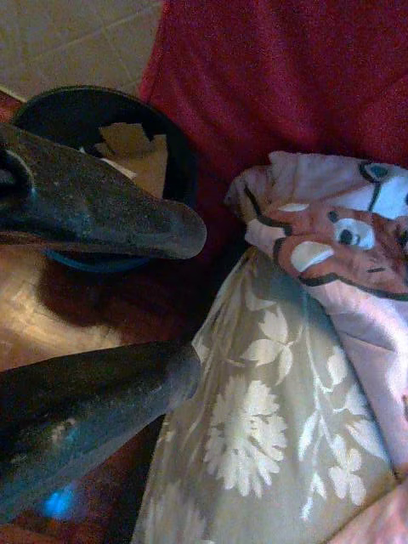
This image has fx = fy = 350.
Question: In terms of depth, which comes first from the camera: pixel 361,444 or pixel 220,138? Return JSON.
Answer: {"result": "pixel 361,444"}

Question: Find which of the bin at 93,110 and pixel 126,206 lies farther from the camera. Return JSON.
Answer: {"result": "bin at 93,110"}

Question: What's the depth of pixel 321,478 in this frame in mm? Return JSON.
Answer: {"result_mm": 311}

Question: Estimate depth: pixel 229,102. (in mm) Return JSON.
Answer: {"result_mm": 511}

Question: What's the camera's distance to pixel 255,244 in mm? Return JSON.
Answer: {"result_mm": 416}

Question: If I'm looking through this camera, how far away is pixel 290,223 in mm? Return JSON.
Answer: {"result_mm": 378}

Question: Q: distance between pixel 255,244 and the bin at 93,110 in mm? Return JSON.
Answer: {"result_mm": 410}

